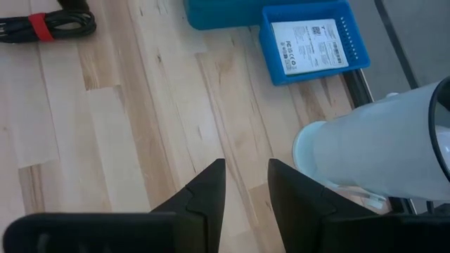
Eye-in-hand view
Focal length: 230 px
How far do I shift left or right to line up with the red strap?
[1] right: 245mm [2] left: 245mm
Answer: 2
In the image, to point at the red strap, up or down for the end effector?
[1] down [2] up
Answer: 2
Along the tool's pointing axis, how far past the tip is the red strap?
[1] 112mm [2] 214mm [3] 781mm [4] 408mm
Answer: 2
